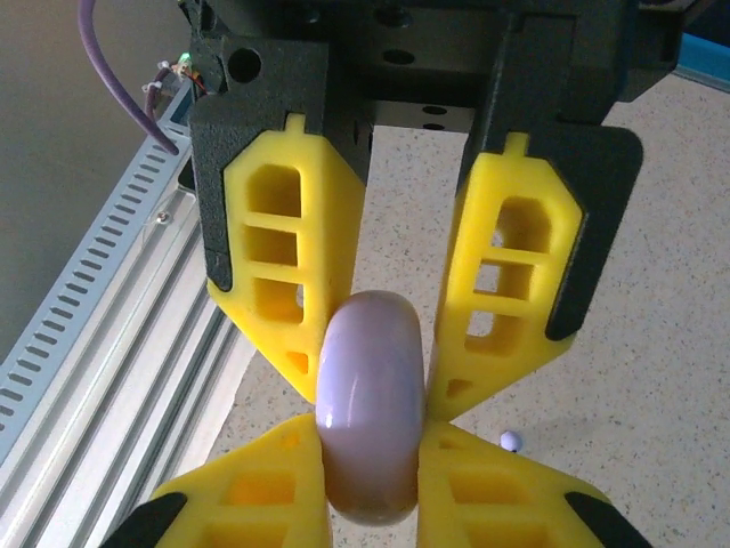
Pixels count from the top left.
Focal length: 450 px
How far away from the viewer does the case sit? 3.3 inches
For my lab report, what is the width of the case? 0.8 inches
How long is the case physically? 1.7 inches
